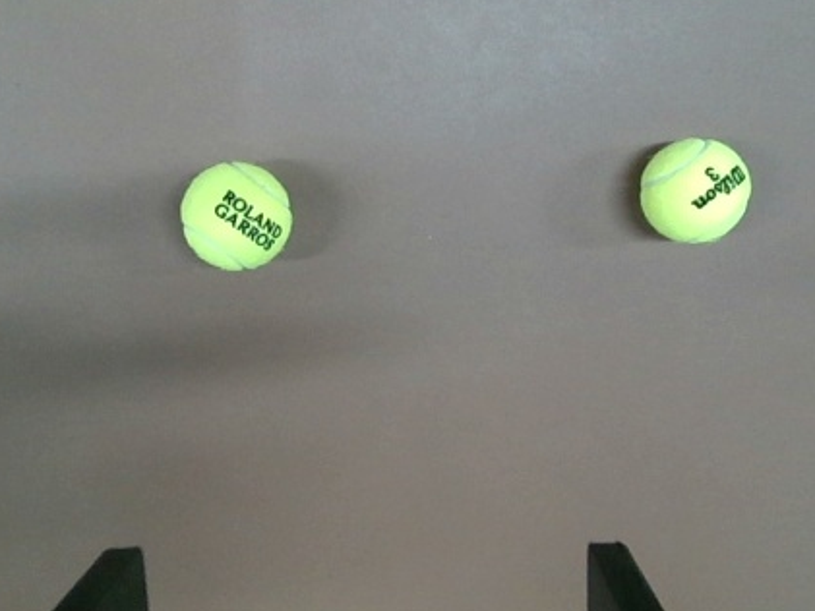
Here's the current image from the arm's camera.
I need to point straight at the yellow-green tennis ball at (233, 209). How much left/right, how much up/down? Roughly is fine. Reply in plain English.
Answer:
0.10 metres left and 0.07 metres up, roughly.
how far is the yellow-green tennis ball at (233, 209) in front of gripper along the direction its pointing
Roughly is fine. Reply in plain English.
Answer:
The yellow-green tennis ball at (233, 209) is 0.29 metres ahead.
